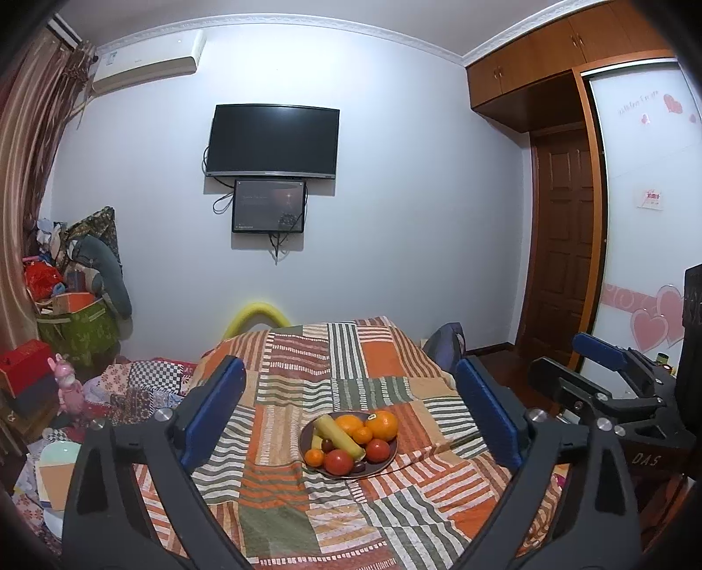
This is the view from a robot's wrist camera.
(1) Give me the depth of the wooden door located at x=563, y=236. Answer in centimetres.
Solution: Roughly 162 centimetres.
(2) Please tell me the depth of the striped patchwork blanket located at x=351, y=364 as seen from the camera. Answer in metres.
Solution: Roughly 0.78 metres.
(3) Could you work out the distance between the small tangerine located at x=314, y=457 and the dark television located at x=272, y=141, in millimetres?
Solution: Roughly 1432 millimetres.
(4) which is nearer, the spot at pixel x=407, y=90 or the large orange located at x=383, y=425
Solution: The large orange located at x=383, y=425.
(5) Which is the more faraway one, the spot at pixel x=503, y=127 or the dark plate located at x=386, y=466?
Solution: The spot at pixel x=503, y=127.
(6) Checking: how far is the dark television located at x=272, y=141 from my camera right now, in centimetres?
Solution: Roughly 128 centimetres.
